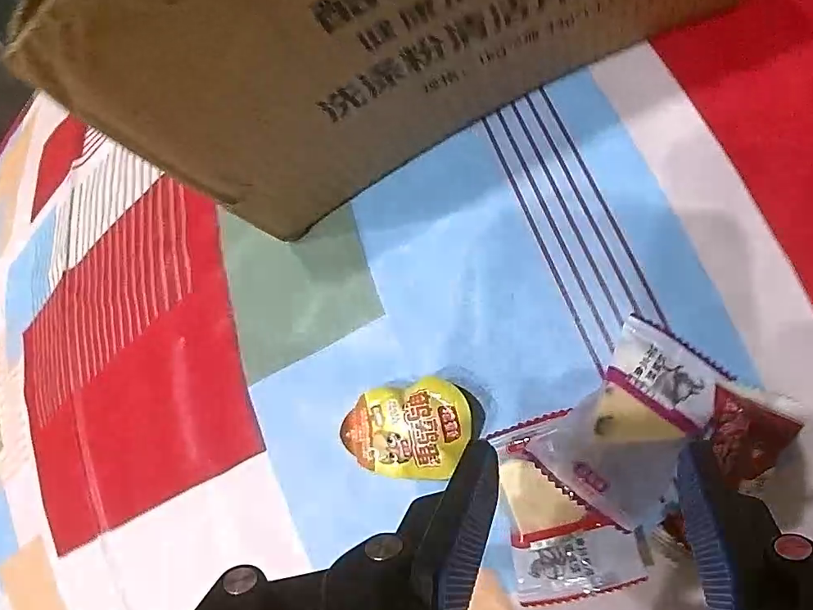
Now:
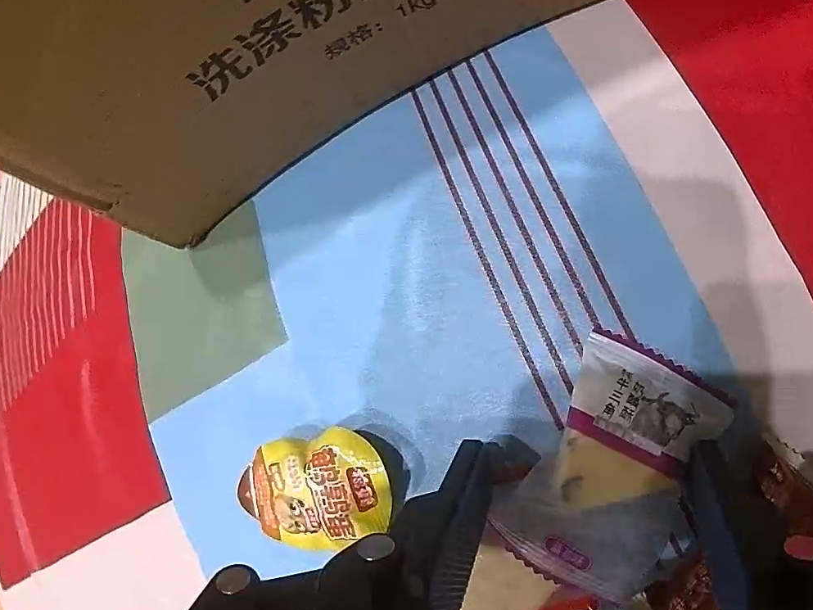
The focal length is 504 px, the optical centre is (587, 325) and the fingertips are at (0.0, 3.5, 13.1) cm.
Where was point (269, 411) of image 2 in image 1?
[364, 371]
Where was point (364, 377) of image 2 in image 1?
[449, 342]
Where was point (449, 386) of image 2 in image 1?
[517, 347]
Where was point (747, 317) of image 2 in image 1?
[751, 299]
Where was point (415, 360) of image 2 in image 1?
[490, 328]
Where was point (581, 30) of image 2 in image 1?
[616, 72]
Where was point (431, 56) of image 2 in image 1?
[500, 93]
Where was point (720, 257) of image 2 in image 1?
[729, 252]
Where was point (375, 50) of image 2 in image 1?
[459, 89]
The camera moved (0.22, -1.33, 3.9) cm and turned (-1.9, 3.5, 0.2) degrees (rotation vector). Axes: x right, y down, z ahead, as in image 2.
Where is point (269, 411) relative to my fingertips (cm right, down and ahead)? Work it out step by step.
Match in image 1: (364, 371)
Lens distortion: too large to triangulate
Depth ≈ 11.8 cm
Right of the camera ≈ -8.8 cm
Down from the camera ≈ 2.4 cm
From the fingertips = (right, down, depth) - fingertips = (-8.8, 2.4, 11.8) - (0.0, 3.5, 13.1) = (-8.8, -1.1, -1.3) cm
Between the fingers? no
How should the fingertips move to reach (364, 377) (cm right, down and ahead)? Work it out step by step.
Match in image 1: (449, 342)
Lens distortion: too large to triangulate
Depth ≈ 12.0 cm
Right of the camera ≈ -5.7 cm
Down from the camera ≈ 1.3 cm
From the fingertips = (right, down, depth) - fingertips = (-5.7, 1.3, 12.0) - (0.0, 3.5, 13.1) = (-5.7, -2.2, -1.1) cm
Between the fingers? no
